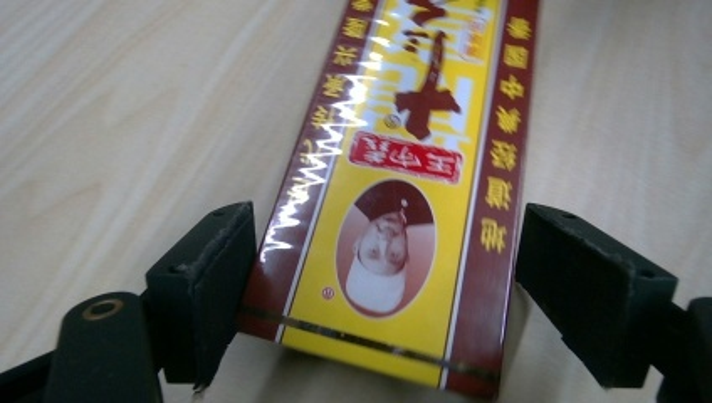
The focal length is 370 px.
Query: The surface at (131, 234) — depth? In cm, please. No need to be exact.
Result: 11
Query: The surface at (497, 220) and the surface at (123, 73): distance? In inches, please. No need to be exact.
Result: 6
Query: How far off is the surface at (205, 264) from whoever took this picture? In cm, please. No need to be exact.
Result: 6
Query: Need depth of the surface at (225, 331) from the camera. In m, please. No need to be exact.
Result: 0.07
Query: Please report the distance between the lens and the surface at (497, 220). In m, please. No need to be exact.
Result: 0.09
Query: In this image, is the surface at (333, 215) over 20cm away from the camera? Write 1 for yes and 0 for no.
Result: 0
